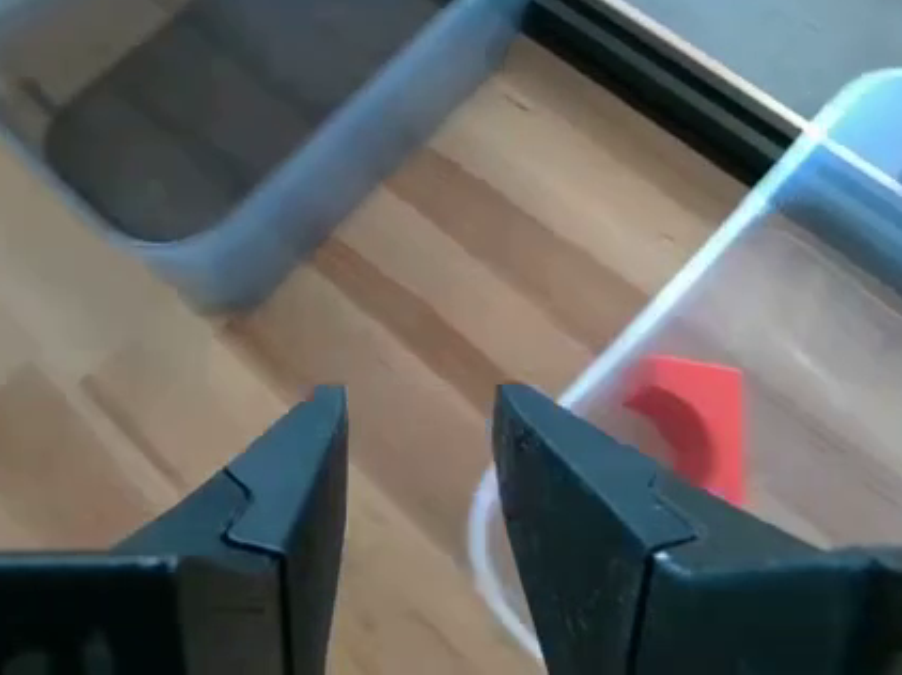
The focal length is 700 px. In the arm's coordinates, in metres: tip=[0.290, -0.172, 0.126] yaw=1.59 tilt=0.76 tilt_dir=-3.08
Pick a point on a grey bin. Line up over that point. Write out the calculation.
Grey bin: at (216, 65)
Where the gripper would land: (407, 505)
Offset right in the image: about -0.078 m
Offset up in the image: about 0.179 m
Image right, in the arm's axes = (cos(yaw), sin(yaw)) = (cos(1.59), sin(1.59)) = (-0.019, 1.000)
Image up, in the arm's axes = (-sin(yaw), cos(yaw)) = (-1.000, -0.019)
Move = offset right * image right + offset up * image up = -0.078 * (-0.019, 1.000) + 0.179 * (-1.000, -0.019) = (-0.178, -0.081) m
New position = tip + move = (0.290, -0.172) + (-0.178, -0.081) = (0.112, -0.253) m
Distance to move = sqrt((-0.178)^2 + (-0.081)^2) = 0.196 m
Lined up before the move (within 0.02 m)? 0.196 >= 0.02, so no
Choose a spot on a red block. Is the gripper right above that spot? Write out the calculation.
Red block: at (682, 394)
Where the gripper would land: (407, 505)
Offset right in the image: about 0.084 m
Offset up in the image: about 0.029 m
Image right, in the arm's axes = (cos(yaw), sin(yaw)) = (cos(1.59), sin(1.59)) = (-0.019, 1.000)
Image up, in the arm's axes = (-sin(yaw), cos(yaw)) = (-1.000, -0.019)
Move = offset right * image right + offset up * image up = 0.084 * (-0.019, 1.000) + 0.029 * (-1.000, -0.019) = (-0.031, 0.083) m
New position = tip + move = (0.290, -0.172) + (-0.031, 0.083) = (0.259, -0.089) m
Distance to move = sqrt((-0.031)^2 + 0.083^2) = 0.089 m
Lined up (within 0.02 m)? 0.089 >= 0.02, so no
